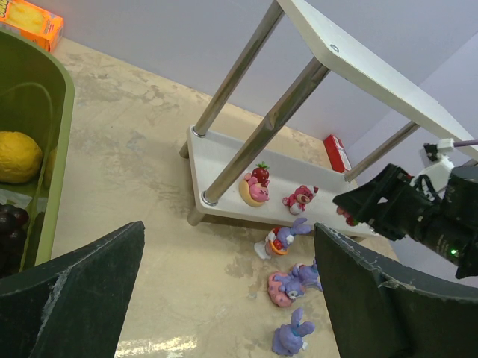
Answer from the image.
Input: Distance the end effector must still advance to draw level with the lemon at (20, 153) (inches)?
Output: Roughly 6.6 inches ahead of the tips.
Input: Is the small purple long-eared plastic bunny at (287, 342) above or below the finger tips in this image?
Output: In the image, the small purple long-eared plastic bunny at (287, 342) is below the finger tips.
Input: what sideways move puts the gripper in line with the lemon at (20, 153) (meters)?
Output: Should be 0.250 meters left.
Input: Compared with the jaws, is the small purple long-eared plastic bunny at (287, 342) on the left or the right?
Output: Should be right.
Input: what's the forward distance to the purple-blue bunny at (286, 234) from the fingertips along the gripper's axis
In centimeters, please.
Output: Approx. 19.1 centimeters.
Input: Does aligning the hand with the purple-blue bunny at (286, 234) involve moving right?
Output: Yes.
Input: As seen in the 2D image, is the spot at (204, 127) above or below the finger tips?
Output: The spot at (204, 127) appears above the finger tips in the 2D image.
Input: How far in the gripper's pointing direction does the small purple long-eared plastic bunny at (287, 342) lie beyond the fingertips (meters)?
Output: 0.024 meters more.
